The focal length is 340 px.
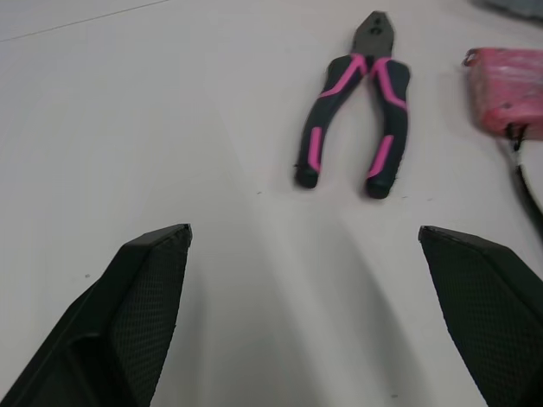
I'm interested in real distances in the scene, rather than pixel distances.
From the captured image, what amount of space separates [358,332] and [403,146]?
0.289 ft

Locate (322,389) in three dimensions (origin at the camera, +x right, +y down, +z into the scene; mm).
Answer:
(18, 65, 118)

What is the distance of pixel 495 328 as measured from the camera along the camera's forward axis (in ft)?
0.219

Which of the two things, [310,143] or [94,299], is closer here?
[94,299]

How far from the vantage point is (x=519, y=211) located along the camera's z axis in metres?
0.149

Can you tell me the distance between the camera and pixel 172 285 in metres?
0.087

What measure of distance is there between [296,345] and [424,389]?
46 mm

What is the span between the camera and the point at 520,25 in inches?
8.82

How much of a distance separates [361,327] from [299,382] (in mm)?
31

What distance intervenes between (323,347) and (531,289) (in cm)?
8.0

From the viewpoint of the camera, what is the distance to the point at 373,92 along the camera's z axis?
19.9 centimetres

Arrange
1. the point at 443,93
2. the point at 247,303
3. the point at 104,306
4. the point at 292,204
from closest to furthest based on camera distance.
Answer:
the point at 104,306
the point at 247,303
the point at 292,204
the point at 443,93

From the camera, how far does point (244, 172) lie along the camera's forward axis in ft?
0.575

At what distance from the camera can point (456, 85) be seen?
0.198m

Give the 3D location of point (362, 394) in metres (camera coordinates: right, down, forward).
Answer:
(0.032, 0.066, 0.115)

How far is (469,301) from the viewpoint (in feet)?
0.252

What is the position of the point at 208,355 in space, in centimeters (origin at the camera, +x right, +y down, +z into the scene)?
(-2.4, 5.8, 12.9)

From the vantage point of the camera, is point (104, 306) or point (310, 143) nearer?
point (104, 306)

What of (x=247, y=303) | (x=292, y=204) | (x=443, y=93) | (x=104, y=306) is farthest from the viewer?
(x=443, y=93)

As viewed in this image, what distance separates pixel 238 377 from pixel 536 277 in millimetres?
100

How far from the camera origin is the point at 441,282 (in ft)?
0.296

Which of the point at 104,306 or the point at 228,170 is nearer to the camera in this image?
the point at 104,306

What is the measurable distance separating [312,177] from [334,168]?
0.017 meters
